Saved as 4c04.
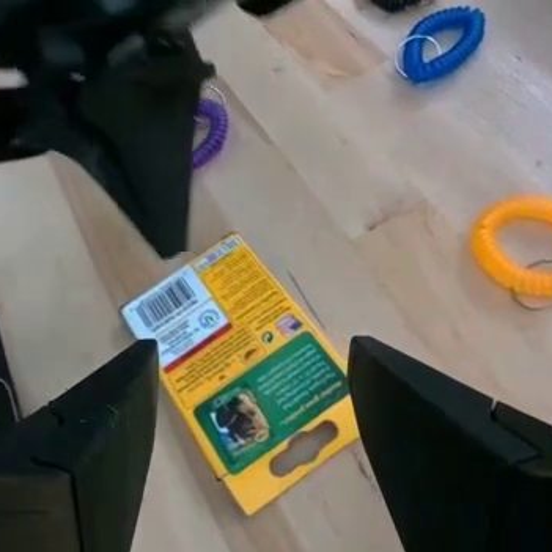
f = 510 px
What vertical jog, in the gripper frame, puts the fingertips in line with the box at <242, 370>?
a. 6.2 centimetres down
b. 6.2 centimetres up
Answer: a
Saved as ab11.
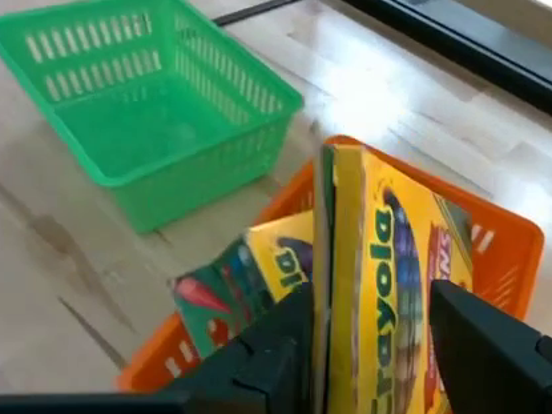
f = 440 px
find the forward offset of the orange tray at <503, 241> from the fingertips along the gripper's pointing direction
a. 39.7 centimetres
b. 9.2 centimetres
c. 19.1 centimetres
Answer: b
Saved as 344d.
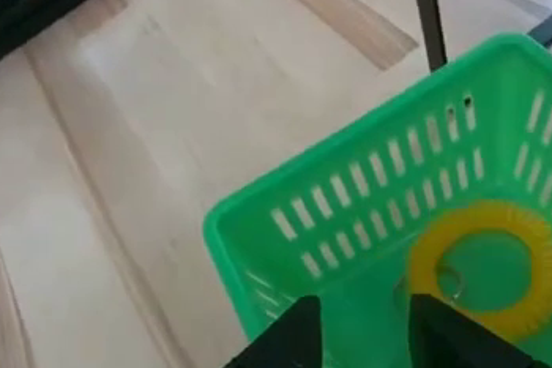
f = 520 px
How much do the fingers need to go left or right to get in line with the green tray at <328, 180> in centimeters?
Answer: 1.0 centimetres left
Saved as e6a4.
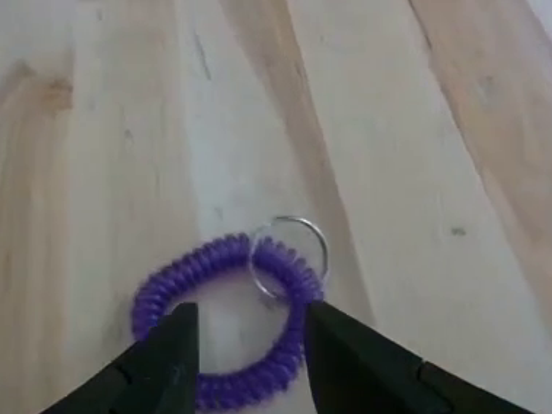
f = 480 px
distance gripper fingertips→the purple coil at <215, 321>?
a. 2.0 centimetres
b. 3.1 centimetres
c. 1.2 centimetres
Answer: b
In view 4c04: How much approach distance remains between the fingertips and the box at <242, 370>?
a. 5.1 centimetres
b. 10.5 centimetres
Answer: b
